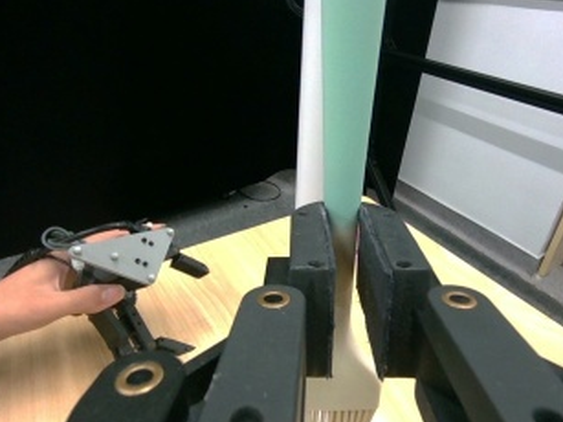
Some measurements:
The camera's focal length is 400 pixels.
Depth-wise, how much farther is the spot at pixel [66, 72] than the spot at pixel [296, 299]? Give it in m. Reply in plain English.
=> Approximately 1.19 metres.
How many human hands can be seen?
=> One human hand can be seen.
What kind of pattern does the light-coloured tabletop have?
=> Wood grain
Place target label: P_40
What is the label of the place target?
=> P_40
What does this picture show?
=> A black gripper holds an upright green and white object over a wooden surface, while a person's hand holds a device with a grey plate at the left.
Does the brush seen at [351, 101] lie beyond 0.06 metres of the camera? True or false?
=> True
